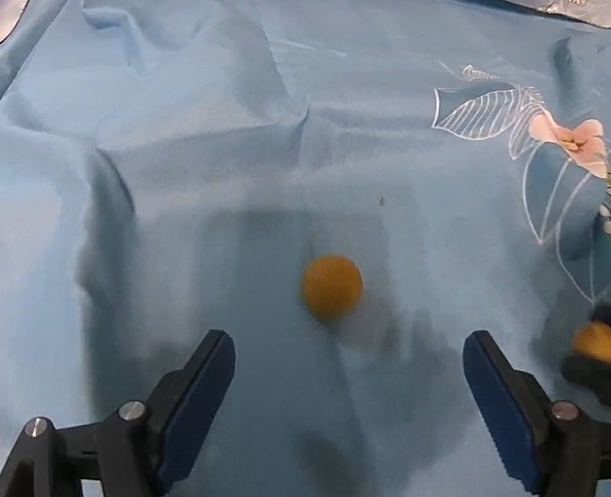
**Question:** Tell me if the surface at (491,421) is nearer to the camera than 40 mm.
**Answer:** No

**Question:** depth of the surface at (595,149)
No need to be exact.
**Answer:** ~205 mm

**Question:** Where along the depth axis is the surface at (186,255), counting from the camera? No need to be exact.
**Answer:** ~166 mm

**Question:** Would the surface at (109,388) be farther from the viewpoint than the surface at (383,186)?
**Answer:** No

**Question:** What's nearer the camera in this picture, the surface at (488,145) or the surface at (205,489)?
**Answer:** The surface at (205,489)

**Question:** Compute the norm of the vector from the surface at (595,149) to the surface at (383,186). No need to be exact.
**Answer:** ~174 mm

